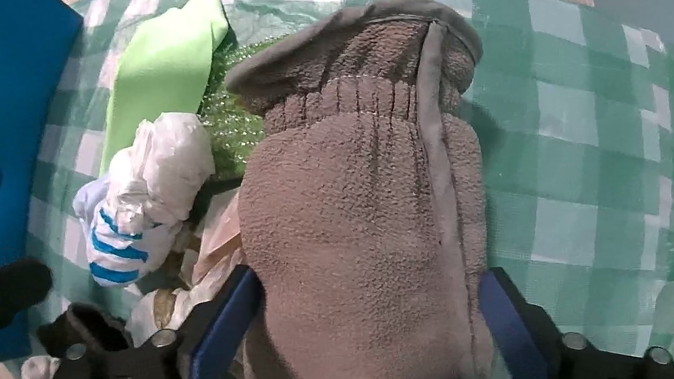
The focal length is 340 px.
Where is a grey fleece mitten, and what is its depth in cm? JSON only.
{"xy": [370, 351], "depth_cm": 8.9}
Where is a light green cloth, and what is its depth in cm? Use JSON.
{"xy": [163, 71], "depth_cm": 12.3}
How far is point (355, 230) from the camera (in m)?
0.093
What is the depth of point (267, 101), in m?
0.103
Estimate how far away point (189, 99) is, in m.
0.138
